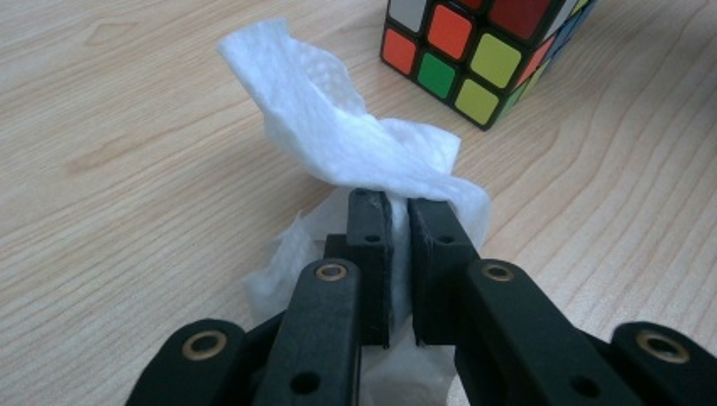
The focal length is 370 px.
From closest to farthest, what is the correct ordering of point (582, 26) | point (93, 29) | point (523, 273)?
point (523, 273) < point (93, 29) < point (582, 26)

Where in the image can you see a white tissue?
(339, 136)

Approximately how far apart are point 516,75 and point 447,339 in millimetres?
88

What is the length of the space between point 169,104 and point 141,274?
0.215ft

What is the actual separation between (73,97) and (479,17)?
14.5cm

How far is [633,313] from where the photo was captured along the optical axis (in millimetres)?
111

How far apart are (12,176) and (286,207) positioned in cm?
8.7

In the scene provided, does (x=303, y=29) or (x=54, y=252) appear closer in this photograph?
(x=54, y=252)

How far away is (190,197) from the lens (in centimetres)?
11.8

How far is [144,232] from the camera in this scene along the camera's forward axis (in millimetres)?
111

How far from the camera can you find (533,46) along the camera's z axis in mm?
110

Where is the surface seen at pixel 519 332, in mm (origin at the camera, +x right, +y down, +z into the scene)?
(24, 19, 53)

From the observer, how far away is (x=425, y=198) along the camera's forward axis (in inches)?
3.31

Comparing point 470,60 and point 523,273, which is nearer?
point 523,273

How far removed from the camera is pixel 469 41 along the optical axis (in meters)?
0.122

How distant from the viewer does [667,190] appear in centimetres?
13.5

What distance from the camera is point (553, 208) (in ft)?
0.416

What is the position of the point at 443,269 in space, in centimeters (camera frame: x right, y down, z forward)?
(1.7, 1.3, 7.2)
